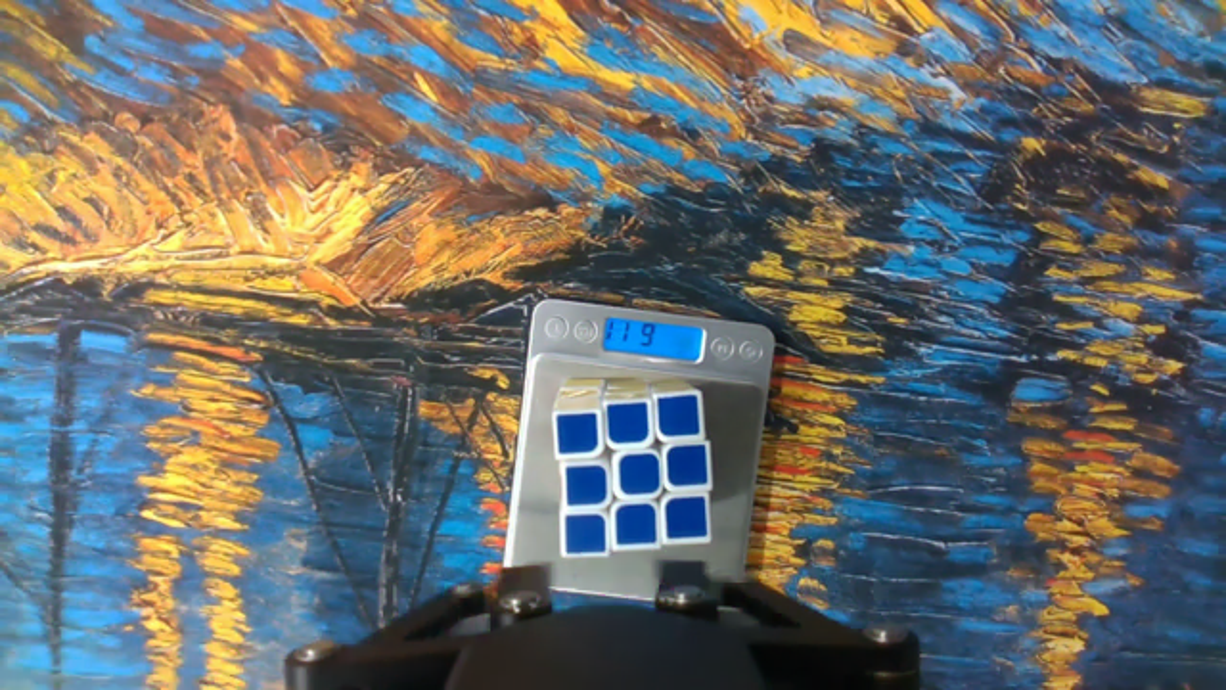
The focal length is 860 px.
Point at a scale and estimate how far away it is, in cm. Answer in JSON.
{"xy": [619, 361], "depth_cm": 37.0}
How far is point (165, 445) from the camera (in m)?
0.376
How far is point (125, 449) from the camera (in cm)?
37.5
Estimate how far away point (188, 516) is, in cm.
37.9
